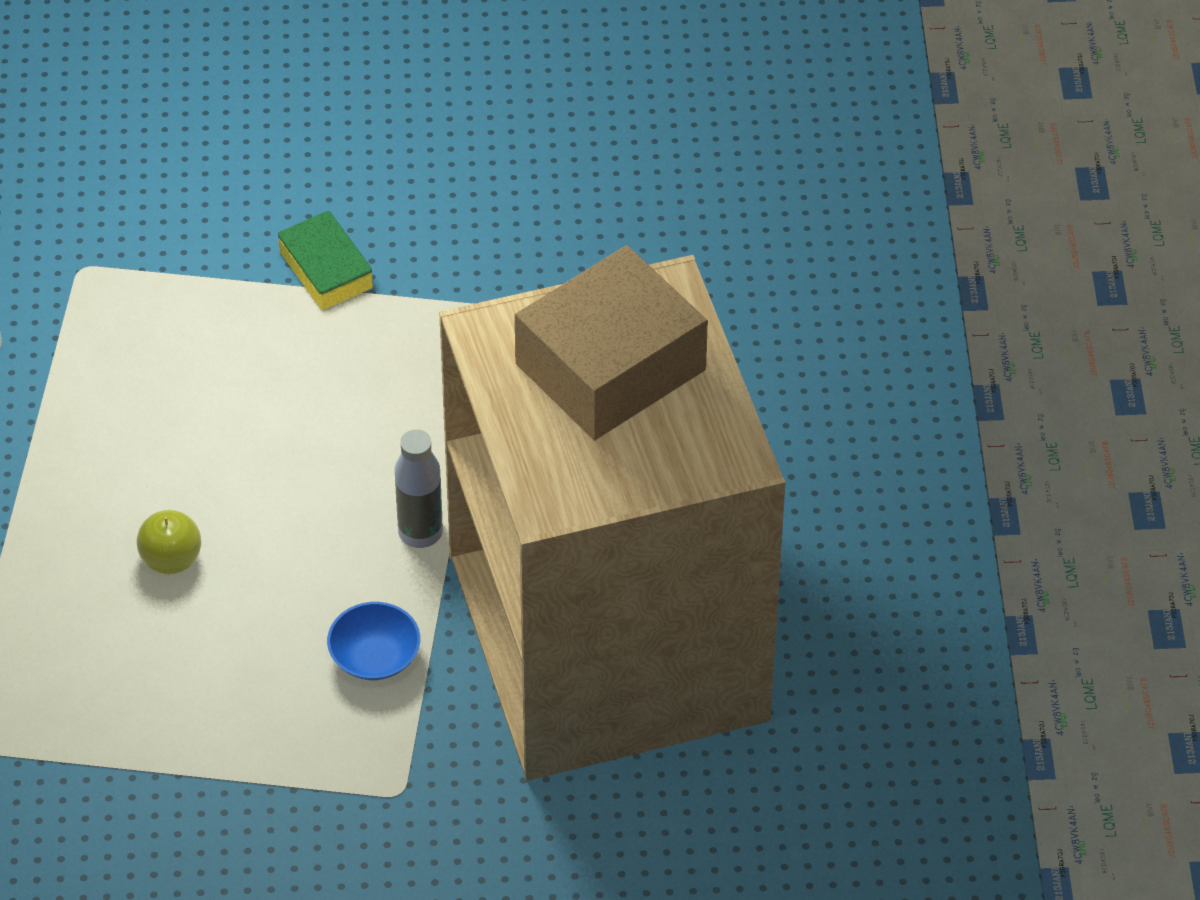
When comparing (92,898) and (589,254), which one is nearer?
(92,898)

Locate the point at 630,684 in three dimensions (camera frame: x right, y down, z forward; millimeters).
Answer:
(29, 219, 3893)

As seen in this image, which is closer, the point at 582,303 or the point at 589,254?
the point at 582,303

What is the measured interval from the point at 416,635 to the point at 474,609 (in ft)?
0.248

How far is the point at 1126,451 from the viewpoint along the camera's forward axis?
507.4 cm

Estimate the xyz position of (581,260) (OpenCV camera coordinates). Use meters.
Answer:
(-0.019, -0.199, 4.369)

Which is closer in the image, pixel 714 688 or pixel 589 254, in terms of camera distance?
pixel 714 688

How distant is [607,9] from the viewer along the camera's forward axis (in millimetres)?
4591

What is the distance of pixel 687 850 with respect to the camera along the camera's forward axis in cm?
392.3

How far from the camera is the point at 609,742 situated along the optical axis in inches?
155.88

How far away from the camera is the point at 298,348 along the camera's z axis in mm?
4293

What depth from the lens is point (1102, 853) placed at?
472.1 cm

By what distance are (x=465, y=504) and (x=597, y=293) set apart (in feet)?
1.275

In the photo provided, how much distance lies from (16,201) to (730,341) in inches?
30.60

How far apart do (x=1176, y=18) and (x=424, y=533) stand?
1808 millimetres

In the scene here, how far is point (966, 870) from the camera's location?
391.0 centimetres

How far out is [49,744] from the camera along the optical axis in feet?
13.099
